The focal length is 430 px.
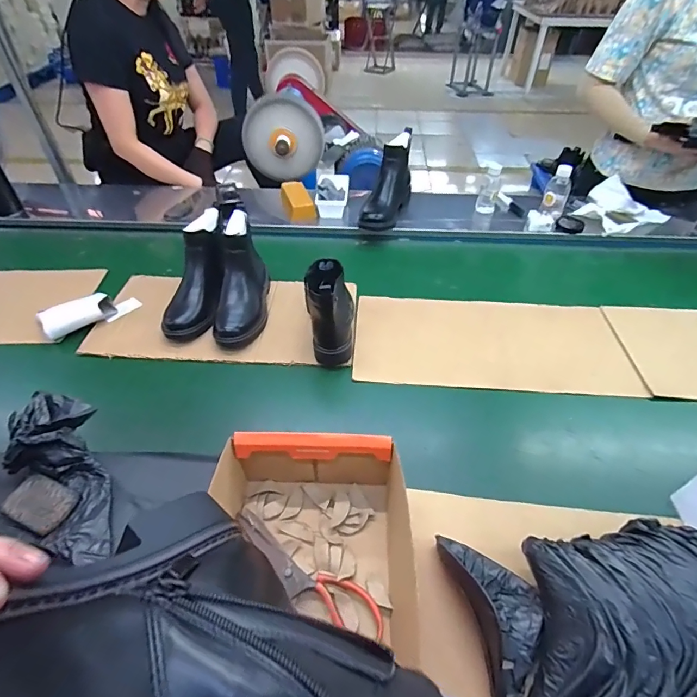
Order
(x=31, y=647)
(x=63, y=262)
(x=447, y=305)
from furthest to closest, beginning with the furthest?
(x=63, y=262) → (x=447, y=305) → (x=31, y=647)

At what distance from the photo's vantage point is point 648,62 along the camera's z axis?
3.594 ft

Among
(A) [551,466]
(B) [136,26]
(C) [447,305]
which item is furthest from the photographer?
(B) [136,26]

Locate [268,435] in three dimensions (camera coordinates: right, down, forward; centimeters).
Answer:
(-9.6, 10.4, 51.4)

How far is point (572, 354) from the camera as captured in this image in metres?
0.83

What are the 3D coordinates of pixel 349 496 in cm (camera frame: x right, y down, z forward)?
(0.2, 19.5, 56.4)

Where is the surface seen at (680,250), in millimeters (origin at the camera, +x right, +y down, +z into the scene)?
(827, -243, 1065)

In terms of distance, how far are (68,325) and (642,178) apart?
1.47 m

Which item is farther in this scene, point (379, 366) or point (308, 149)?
point (308, 149)

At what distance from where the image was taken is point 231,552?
0.866ft

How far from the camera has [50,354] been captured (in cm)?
81.0

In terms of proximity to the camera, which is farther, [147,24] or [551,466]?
[147,24]

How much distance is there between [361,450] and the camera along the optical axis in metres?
0.51

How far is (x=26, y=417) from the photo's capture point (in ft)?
1.55

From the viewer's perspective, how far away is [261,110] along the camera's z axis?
4.431ft

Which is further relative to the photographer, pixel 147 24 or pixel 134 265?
pixel 147 24

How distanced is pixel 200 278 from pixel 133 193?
0.79m

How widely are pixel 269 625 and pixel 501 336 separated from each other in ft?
2.55

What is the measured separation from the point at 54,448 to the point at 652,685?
63.5cm

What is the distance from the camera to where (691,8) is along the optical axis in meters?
0.99

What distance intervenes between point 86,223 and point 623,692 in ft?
4.50

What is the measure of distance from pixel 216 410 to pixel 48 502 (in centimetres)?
31.3

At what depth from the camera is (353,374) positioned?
2.529 ft
